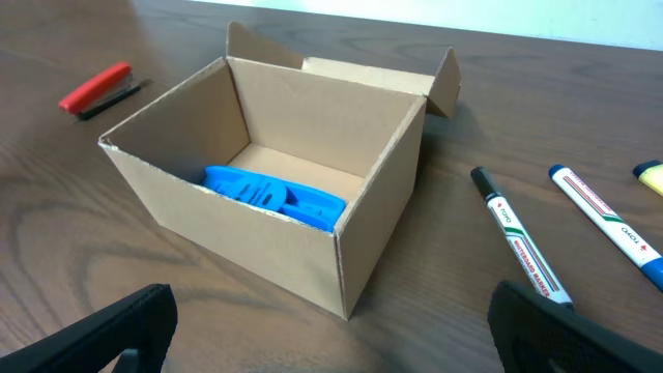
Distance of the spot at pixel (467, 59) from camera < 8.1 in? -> no
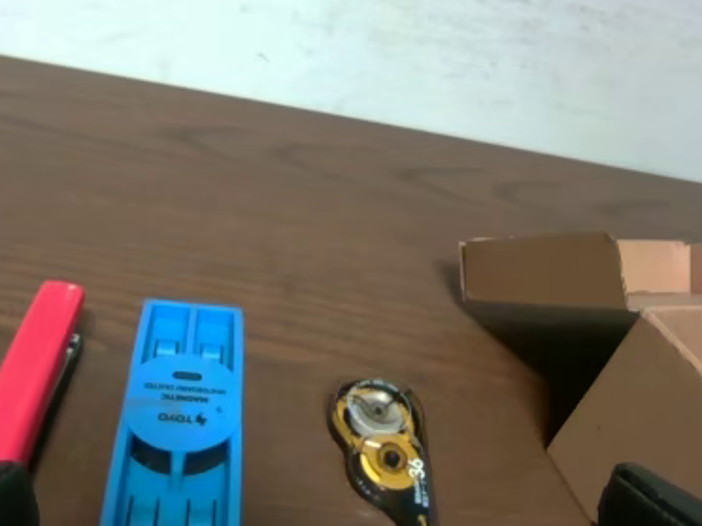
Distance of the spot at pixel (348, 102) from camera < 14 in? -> no
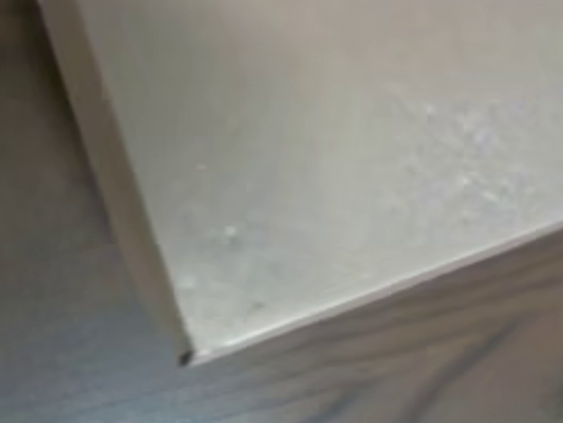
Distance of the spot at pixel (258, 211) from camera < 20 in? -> yes
